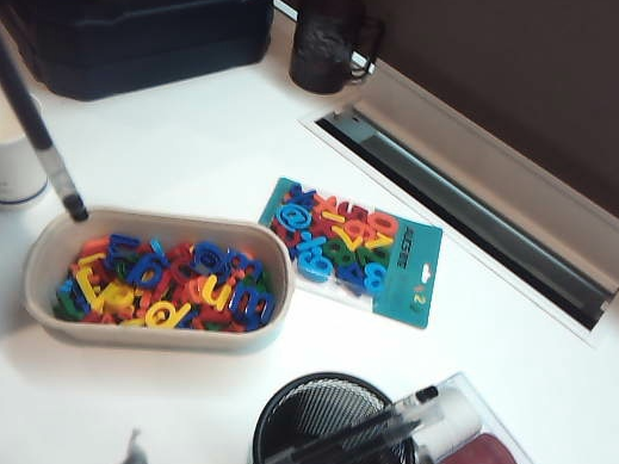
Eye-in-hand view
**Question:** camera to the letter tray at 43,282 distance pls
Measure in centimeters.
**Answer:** About 40.2 cm.

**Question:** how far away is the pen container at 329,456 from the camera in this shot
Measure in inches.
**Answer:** About 12.7 in from the camera.

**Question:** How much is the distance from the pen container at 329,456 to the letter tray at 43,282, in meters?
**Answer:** Close to 0.240 m.

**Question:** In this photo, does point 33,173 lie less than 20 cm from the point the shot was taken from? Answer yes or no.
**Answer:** no

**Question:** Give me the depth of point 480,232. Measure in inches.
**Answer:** That's 22.4 in.

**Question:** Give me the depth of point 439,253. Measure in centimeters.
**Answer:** Approximately 53.8 cm.

